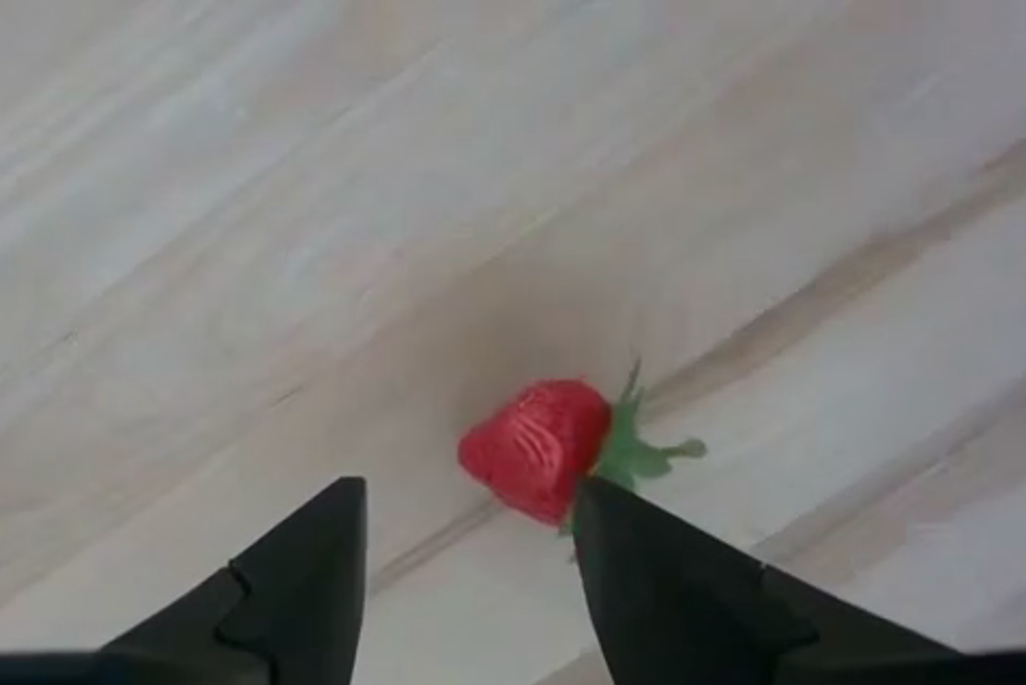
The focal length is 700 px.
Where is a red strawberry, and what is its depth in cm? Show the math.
Location: (529, 452)
Edges: (502, 499), (567, 380)
Size in pixels = √((567 - 502)² + (499 - 380)²) = 136 px
Actual size ≈ 3.0 cm
Depth = focal length · actual size / size in pixels = 700 · 3.0 / 136 = 15.4 cm
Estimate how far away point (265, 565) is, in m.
0.07
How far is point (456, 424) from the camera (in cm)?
16.7
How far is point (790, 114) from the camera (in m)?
0.16
